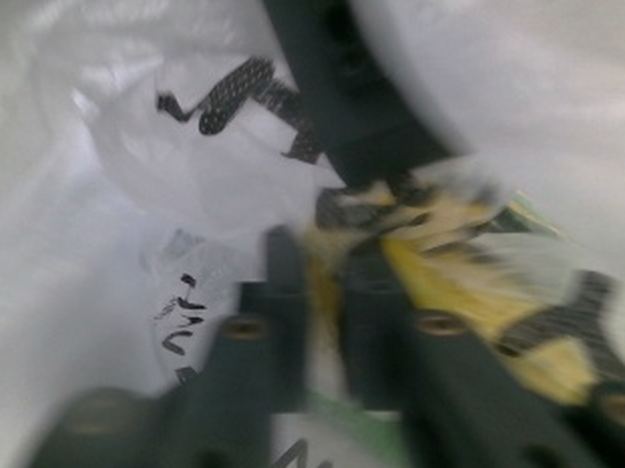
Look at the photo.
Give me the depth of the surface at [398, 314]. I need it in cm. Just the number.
7.6

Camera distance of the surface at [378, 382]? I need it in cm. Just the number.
7.6

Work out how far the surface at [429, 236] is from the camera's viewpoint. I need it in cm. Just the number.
12.9

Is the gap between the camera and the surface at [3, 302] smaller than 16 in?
Yes.

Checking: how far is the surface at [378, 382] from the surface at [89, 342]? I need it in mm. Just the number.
131

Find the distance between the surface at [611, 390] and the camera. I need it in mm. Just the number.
63

